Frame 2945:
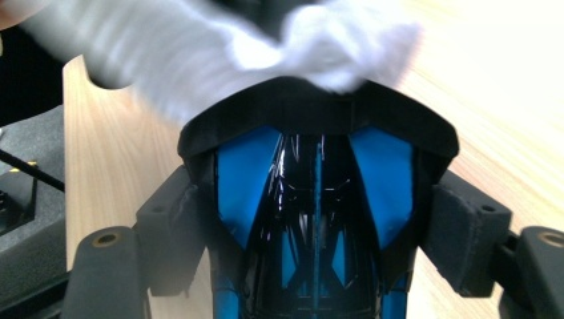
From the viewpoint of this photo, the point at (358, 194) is 8 centimetres away.
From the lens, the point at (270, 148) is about 7 centimetres away.
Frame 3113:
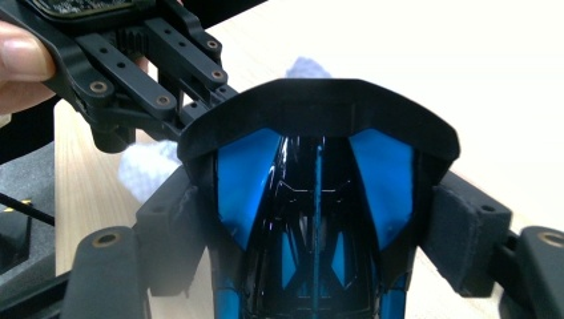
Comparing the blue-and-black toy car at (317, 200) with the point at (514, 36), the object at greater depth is the point at (514, 36).
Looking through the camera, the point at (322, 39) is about 37 centimetres away.
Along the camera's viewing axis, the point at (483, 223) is 6 centimetres out.
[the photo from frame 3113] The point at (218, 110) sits 7 centimetres from the camera.
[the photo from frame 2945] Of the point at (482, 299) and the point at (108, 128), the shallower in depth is the point at (482, 299).
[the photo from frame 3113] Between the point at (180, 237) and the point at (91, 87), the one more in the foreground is the point at (180, 237).
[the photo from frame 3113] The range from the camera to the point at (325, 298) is 8 centimetres.
